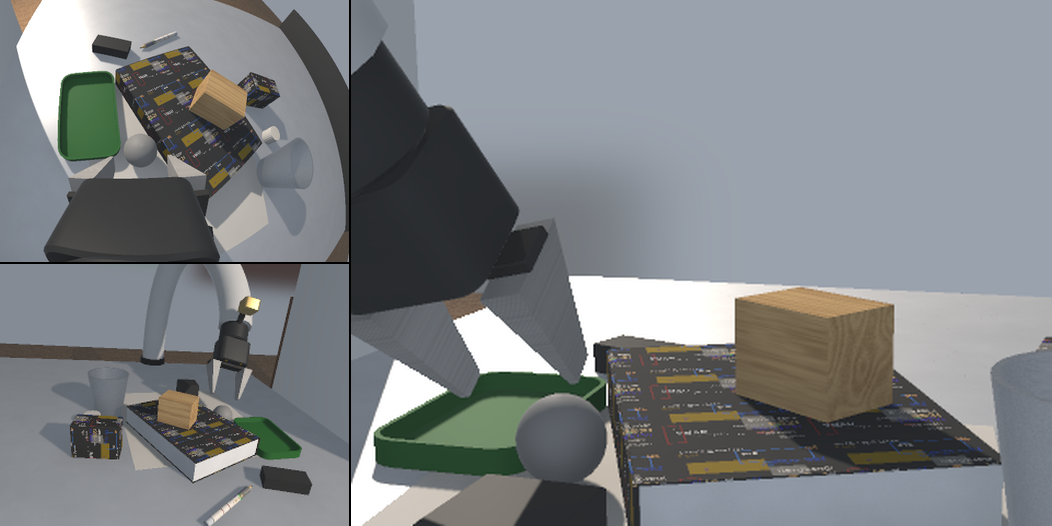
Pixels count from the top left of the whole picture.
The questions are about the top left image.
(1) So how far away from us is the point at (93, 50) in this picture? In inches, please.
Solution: 10.1 inches
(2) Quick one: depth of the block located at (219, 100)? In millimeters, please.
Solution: 199 millimeters
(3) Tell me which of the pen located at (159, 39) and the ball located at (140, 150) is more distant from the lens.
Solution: the pen
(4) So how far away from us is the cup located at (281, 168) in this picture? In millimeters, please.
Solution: 226 millimeters
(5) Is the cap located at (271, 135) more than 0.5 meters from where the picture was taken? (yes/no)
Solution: no
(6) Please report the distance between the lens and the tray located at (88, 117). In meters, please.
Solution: 0.218 meters
